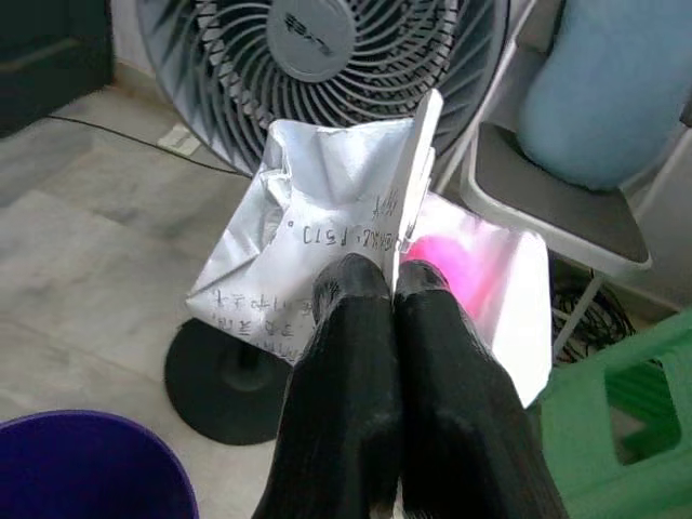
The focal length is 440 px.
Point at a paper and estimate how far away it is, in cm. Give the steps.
Location: (335, 191)
Endpoints: (263, 349), (372, 124)
Apparent span = √((372 − 263)² + (349 − 124)²) = 250 px
True span ≈ 7.5 cm
Distance = focal length × true span ÷ apparent span = 440 × 7.5 ÷ 250 = 13.2 cm
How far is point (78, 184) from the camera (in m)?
1.019
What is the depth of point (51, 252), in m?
0.894
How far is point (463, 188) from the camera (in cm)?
81.2
